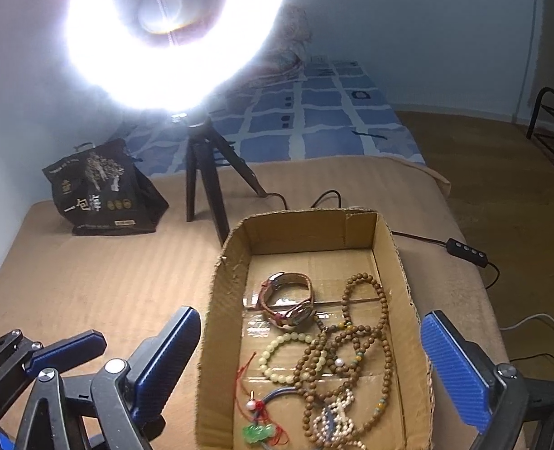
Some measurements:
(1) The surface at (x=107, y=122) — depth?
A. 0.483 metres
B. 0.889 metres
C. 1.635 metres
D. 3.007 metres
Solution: B.
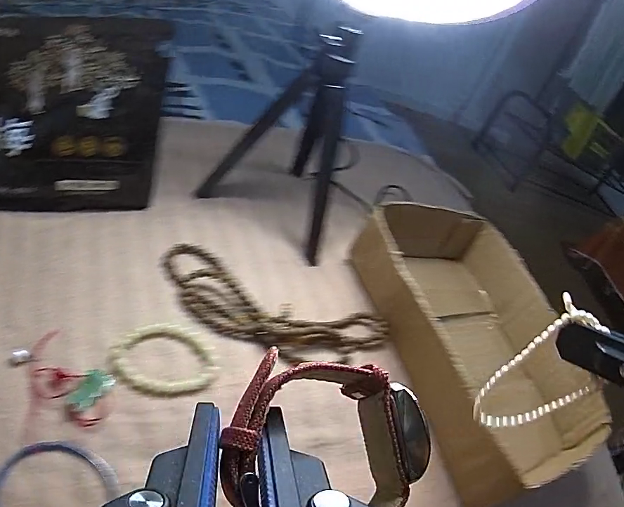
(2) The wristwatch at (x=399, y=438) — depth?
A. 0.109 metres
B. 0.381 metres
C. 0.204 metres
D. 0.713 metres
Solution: A.
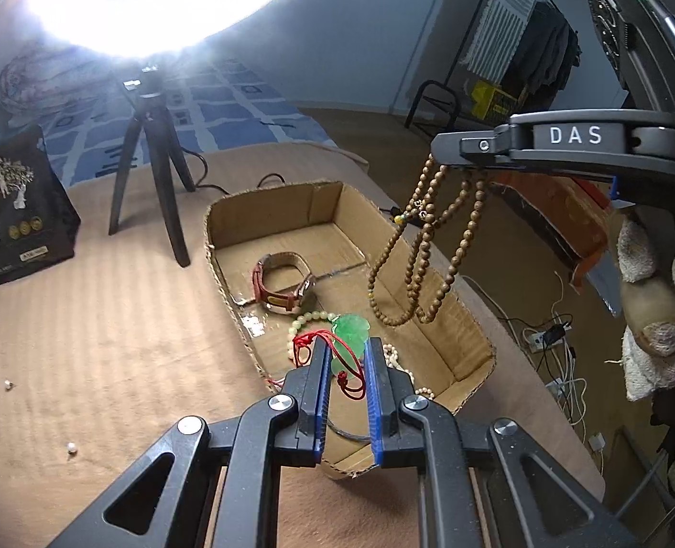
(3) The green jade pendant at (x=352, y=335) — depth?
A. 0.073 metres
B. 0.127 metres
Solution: B.
